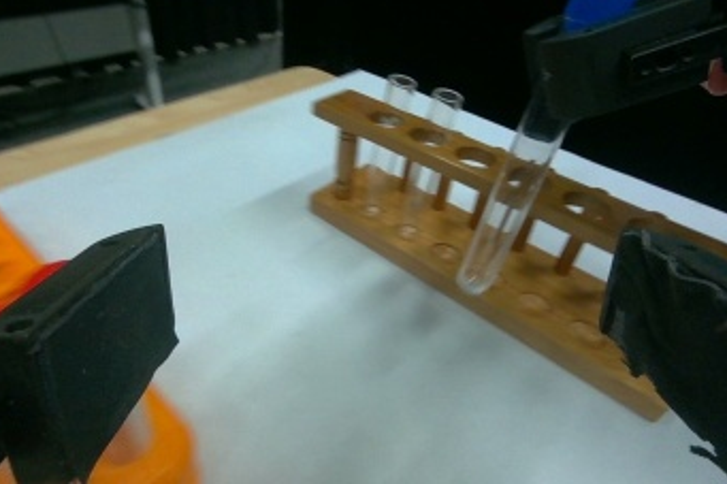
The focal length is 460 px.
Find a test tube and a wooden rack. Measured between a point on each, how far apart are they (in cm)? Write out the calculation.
Test tube: at (542, 128), depth ≈ 14.1 cm
Wooden rack: at (542, 301), depth ≈ 26.6 cm
Gap across the image ≈ 9.0 cm
Depth gap = 26.6 - 14.1 = 12.5 cm
Straight-line distance = √(gap across the image² + depth gap²) = √(9.0² + 12.5²) = 15.4 cm
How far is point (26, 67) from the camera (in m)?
1.44
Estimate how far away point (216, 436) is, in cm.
20.7
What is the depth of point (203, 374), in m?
0.23
